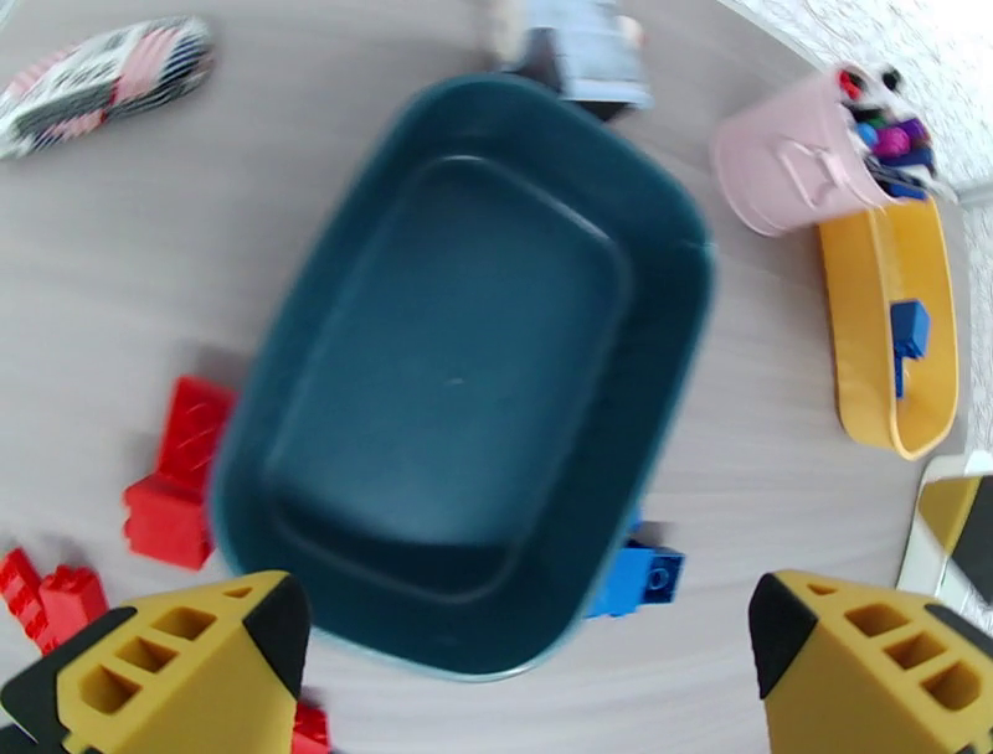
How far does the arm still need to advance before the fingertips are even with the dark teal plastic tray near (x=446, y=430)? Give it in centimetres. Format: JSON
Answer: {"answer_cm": 15.3}
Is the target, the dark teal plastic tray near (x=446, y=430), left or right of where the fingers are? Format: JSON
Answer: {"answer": "left"}
